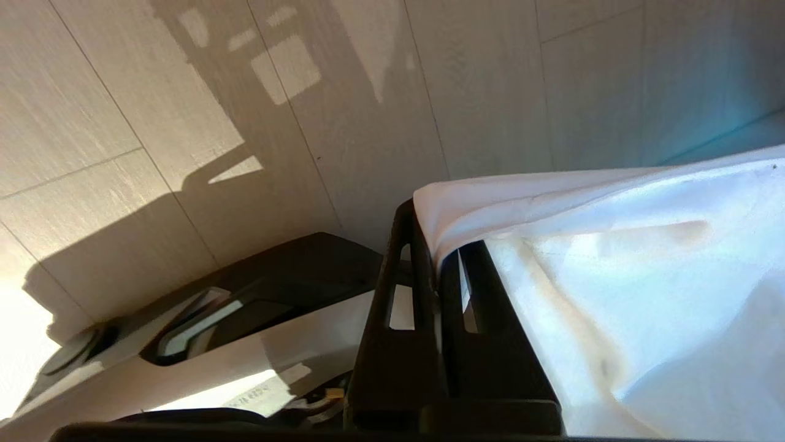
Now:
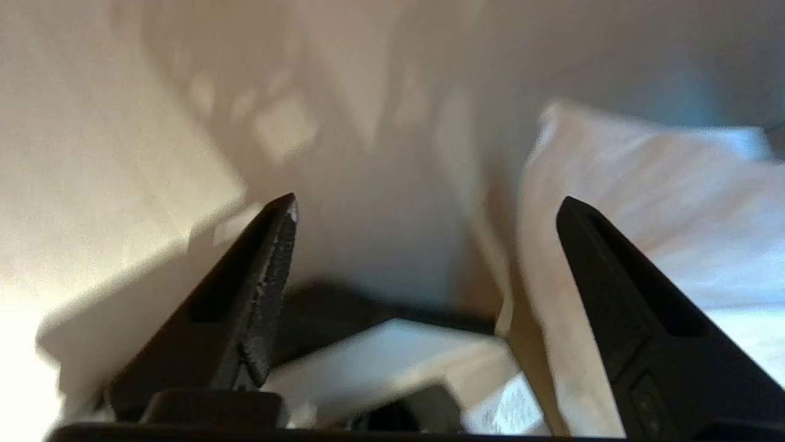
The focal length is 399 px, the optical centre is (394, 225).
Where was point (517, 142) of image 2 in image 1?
[531, 103]
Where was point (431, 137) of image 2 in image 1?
[440, 93]
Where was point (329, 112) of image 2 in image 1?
[333, 58]
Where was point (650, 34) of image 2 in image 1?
out of view
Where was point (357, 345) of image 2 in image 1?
[353, 308]
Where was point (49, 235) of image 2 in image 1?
[31, 176]
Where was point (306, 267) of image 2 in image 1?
[304, 224]
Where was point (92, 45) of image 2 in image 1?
out of view
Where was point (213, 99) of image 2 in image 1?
[206, 36]
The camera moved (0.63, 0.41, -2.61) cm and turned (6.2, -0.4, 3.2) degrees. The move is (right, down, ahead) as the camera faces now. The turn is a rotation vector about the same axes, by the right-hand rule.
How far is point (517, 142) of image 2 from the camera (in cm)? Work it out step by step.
Match in image 1: (531, 103)
Lens distortion: small
Corrected for the turn = (531, 103) rotated by (-6.2, 0.4, -3.2) degrees = (525, 141)
Shift in x = 525 - 517 = 8 px, too small to triangulate
Depth ≈ 74.9 cm
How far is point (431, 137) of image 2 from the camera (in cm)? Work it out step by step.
Match in image 1: (440, 93)
Lens distortion: small
Corrected for the turn = (440, 93) rotated by (-6.2, 0.4, -3.2) degrees = (435, 137)
Shift in x = 435 - 431 = 4 px, too small to triangulate
Depth ≈ 70.2 cm
